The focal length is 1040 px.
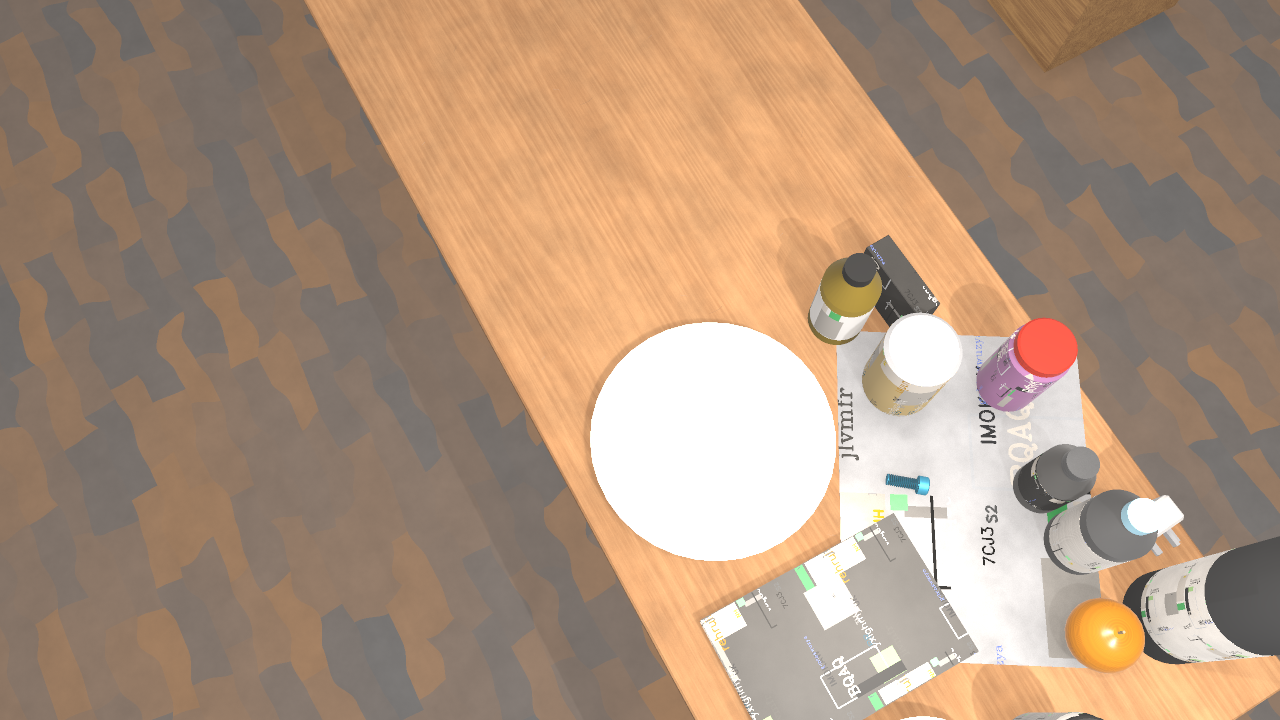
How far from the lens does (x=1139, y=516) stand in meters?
0.882

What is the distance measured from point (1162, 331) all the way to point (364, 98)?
4.764ft

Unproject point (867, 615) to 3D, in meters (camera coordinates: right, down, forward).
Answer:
(0.216, 0.242, 0.984)

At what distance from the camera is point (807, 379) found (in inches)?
41.84

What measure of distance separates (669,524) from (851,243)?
0.368 metres

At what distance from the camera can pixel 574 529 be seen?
175.6 centimetres

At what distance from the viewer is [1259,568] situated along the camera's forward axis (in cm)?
78.4

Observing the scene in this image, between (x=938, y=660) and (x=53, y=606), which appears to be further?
(x=53, y=606)

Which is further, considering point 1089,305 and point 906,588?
point 1089,305

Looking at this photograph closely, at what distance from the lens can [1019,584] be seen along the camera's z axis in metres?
1.010

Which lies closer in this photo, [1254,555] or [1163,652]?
[1254,555]

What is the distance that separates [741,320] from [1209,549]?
1.126m

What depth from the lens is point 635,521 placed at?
40.00 inches

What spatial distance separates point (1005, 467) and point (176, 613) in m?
1.351

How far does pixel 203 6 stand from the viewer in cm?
209.8

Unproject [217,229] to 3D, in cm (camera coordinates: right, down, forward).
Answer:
(-79.0, -24.4, 193.7)

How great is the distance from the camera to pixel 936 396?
107.2 centimetres
